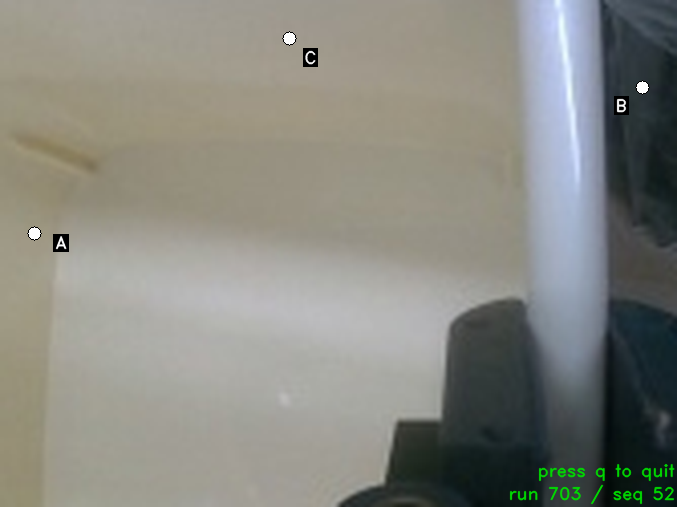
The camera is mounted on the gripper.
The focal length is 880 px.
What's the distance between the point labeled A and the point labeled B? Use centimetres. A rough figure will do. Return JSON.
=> {"value_cm": 19}
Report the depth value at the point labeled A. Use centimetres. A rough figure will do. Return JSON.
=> {"value_cm": 26}
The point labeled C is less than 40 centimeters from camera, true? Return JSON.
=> {"value": true}
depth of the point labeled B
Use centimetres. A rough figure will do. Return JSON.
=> {"value_cm": 14}
